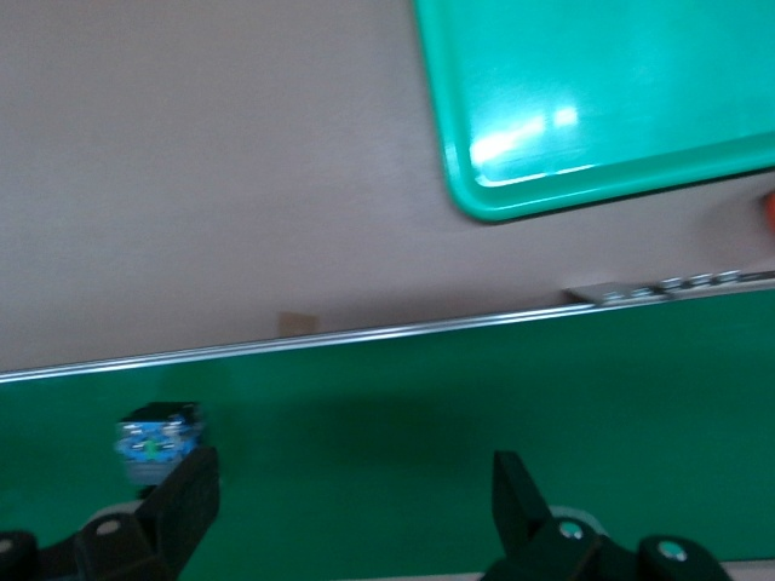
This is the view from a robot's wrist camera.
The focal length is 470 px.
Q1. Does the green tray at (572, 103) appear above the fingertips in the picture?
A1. yes

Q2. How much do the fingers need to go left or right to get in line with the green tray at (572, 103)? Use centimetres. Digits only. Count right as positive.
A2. +12.8

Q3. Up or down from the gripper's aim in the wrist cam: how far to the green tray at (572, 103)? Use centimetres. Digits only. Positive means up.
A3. +16.4

